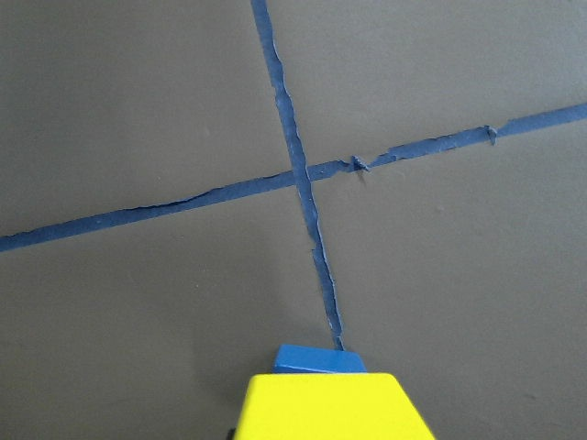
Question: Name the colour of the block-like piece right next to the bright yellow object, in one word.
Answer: Blue

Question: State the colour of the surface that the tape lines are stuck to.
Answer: Greyish brown

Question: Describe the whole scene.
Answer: A greyish-brown surface is marked with two worn, torn strips of blue tape that cross each other. At the bottom edge, a bright yellow object is in view close to the camera, with a blue block-like piece showing just beyond it.

Question: Please report the distance between the lens and the yellow block near (330,410).
Answer: I'd estimate 12.6 cm.

